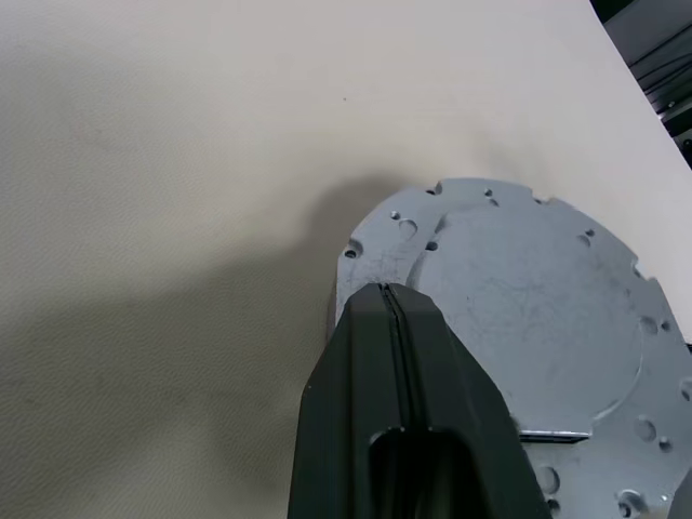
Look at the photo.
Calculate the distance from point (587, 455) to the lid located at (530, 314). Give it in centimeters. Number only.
3.3
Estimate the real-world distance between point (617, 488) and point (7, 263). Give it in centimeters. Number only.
14.0
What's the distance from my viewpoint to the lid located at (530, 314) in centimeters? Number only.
10.6
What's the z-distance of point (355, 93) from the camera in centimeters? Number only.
17.7
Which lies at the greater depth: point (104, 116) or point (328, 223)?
point (328, 223)
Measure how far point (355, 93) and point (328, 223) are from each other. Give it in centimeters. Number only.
6.6
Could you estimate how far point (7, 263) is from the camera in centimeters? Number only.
9.4
